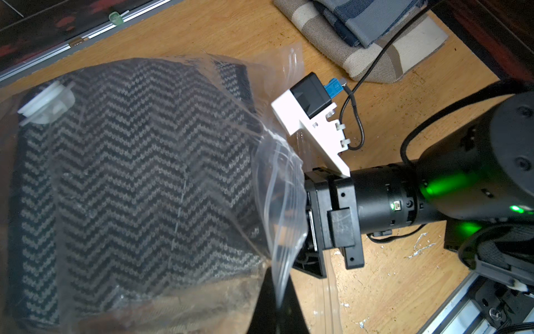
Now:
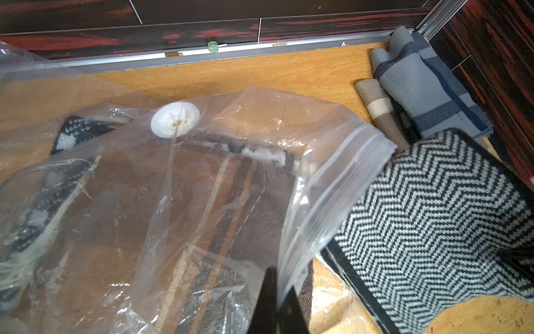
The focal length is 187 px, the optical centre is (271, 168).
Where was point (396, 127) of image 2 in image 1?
[325, 29]
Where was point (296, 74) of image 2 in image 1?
[209, 15]
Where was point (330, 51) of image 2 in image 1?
out of view
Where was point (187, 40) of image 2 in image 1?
[85, 20]
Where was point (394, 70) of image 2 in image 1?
out of view
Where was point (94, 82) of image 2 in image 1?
[7, 96]
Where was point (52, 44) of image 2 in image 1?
out of view
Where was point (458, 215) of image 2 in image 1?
moved
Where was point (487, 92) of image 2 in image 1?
out of view
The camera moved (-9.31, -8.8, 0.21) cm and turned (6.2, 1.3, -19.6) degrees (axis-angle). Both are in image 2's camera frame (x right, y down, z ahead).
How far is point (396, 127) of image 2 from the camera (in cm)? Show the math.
Match in image 1: (325, 29)
Lens distortion: small, but non-square pixels can throw off triangulation
Depth ≈ 38.9 cm
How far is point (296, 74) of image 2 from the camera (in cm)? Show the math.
Match in image 1: (209, 15)
Lens distortion: small, but non-square pixels can throw off triangulation
Depth ≈ 41.7 cm
